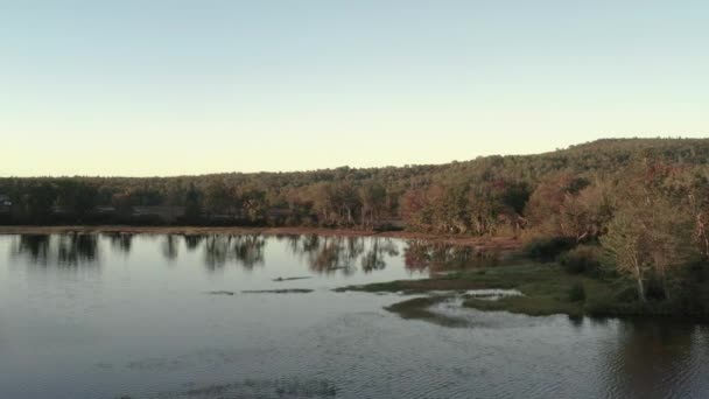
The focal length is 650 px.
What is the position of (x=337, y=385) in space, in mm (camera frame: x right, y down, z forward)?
(-857, 9427, 33094)

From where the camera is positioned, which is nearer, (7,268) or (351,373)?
(351,373)

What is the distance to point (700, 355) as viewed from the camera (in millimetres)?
38812

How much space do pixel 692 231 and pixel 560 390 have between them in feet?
87.3

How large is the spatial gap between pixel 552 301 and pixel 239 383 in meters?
30.5

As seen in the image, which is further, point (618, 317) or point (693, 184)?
point (693, 184)

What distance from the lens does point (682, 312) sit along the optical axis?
48625 mm

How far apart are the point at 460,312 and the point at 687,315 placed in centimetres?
1666

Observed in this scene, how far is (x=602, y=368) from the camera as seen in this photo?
36594 millimetres

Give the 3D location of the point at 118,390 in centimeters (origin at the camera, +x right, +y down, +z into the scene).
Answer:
(-1152, 930, 3184)

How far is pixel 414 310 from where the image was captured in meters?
51.7

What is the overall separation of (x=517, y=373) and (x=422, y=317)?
14360 mm

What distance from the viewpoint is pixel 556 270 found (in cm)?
7275

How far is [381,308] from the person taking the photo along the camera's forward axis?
52750 millimetres

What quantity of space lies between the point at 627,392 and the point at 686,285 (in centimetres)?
2145

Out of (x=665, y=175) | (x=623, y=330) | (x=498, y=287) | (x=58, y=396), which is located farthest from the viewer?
(x=665, y=175)

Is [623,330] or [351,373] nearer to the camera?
[351,373]

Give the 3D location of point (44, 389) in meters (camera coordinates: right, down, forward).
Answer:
(-15.12, 9.26, 31.89)

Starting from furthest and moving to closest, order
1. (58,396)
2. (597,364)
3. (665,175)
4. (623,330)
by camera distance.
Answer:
(665,175)
(623,330)
(597,364)
(58,396)

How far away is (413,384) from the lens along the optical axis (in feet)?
110

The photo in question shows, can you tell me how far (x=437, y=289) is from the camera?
204ft

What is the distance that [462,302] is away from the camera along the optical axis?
55312mm

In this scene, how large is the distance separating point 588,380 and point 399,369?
32.8 feet
